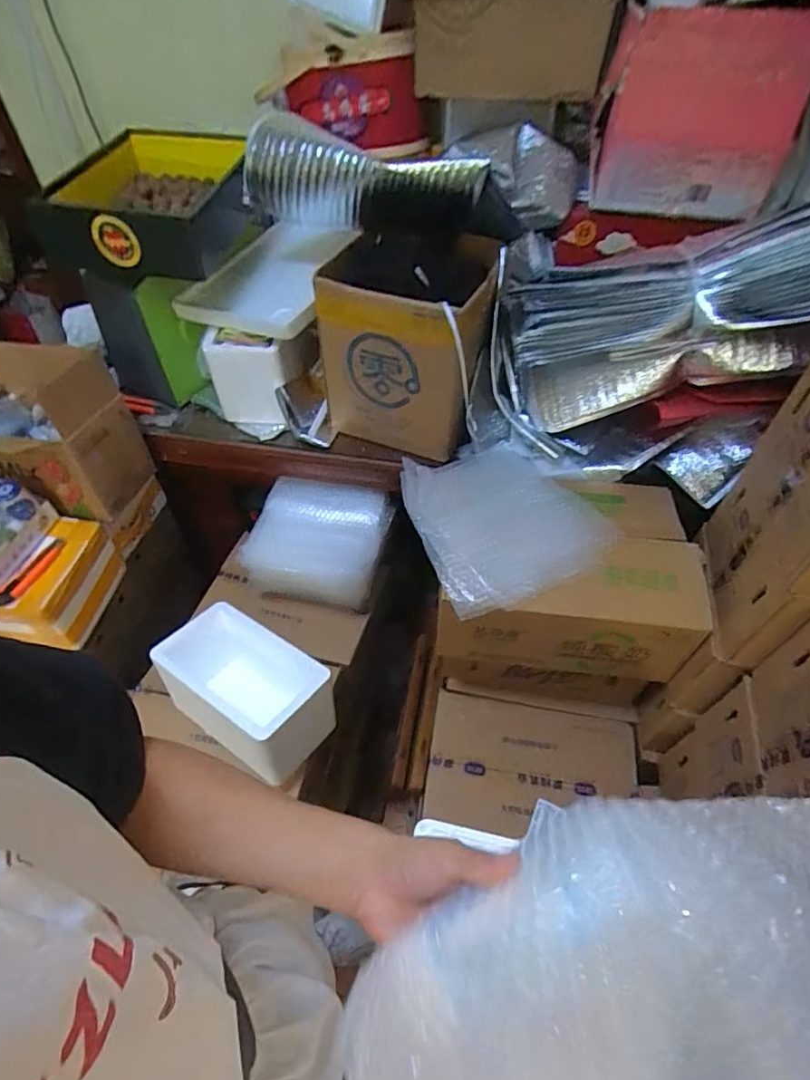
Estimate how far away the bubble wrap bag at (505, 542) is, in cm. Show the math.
Edge pixels: (439, 582), (597, 509)
Actual size ≈ 28.8 cm
Size in the image = √((597 - 439)² + (582 - 509)²) = 174 px
Focal length ≈ 530 px
Distance = focal length · actual size / size in the image = 530 · 28.8 / 174 = 87.7 cm
